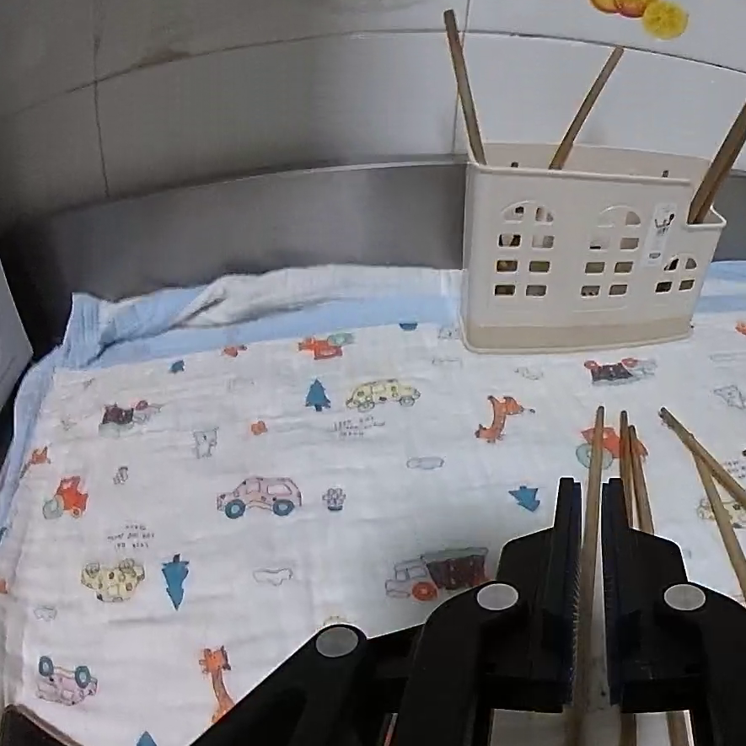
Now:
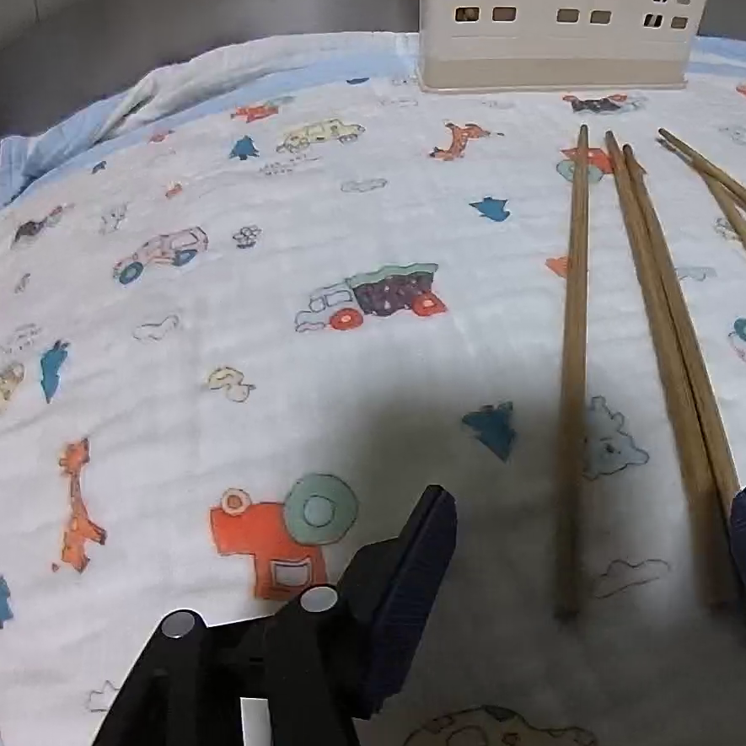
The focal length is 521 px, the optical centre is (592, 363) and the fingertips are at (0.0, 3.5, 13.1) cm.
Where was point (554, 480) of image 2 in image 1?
[567, 712]
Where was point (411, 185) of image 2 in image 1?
[464, 467]
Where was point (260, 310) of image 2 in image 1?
[357, 573]
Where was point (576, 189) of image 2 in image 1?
[591, 476]
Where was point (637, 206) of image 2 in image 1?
[635, 494]
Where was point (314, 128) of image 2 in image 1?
[377, 386]
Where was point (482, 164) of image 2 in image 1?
[518, 448]
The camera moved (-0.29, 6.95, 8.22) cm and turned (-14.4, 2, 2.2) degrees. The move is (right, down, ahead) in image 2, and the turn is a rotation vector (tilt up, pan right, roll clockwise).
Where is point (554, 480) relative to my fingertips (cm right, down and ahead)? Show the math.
Match in image 1: (567, 712)
Lens distortion: too large to triangulate
Depth ≈ 14.0 cm
Right of the camera = (x - centre x) · depth / focal length = (554 - 592) · 14.0 / 521 = -1.0 cm
Down from the camera = (y - centre y) · depth / focal length = (480 - 363) · 14.0 / 521 = 3.1 cm
From the fingertips = (right, down, depth) - fingertips = (-1.0, 3.1, 14.0) - (0.0, 3.5, 13.1) = (-1.0, -0.4, 0.9) cm
If I closed now, would that point be between the fingertips? maybe
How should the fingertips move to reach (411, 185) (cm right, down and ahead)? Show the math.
Match in image 1: (464, 467)
Lens distortion: too large to triangulate
Depth ≈ 21.6 cm
Right of the camera ≈ -8.2 cm
Down from the camera ≈ -8.0 cm
From the fingertips = (right, down, depth) - fingertips = (-8.2, -8.0, 21.6) - (0.0, 3.5, 13.1) = (-8.2, -11.5, 8.5) cm
If I closed now, would that point be between the fingertips? no
